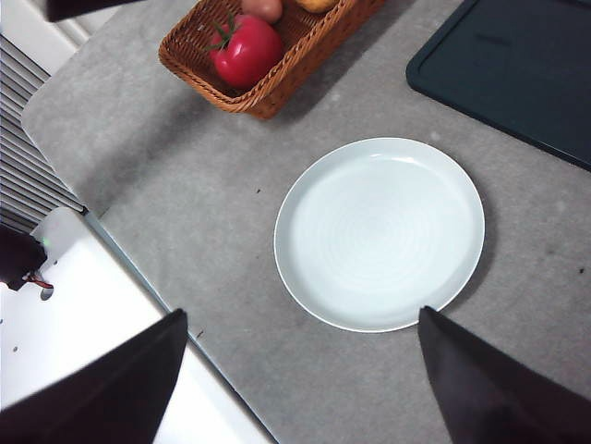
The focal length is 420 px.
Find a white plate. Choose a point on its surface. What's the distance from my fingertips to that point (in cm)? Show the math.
Where the fingertips would meet: at (306, 321), depth ≈ 12.3 cm
White plate: at (379, 232), depth ≈ 37.9 cm
Ahead = object depth − fingertip depth = 37.9 − 12.3 = 25.6 cm
Right of the fingertips ≈ 6.9 cm
Down from the fingertips ≈ -1.9 cm
Total distance = √(ahead² + right² + down²) = √(25.6² + 6.9² + (-1.9)²) = 26.6 cm
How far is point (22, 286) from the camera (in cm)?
51.6
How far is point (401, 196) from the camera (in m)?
0.385
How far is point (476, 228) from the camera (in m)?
0.342
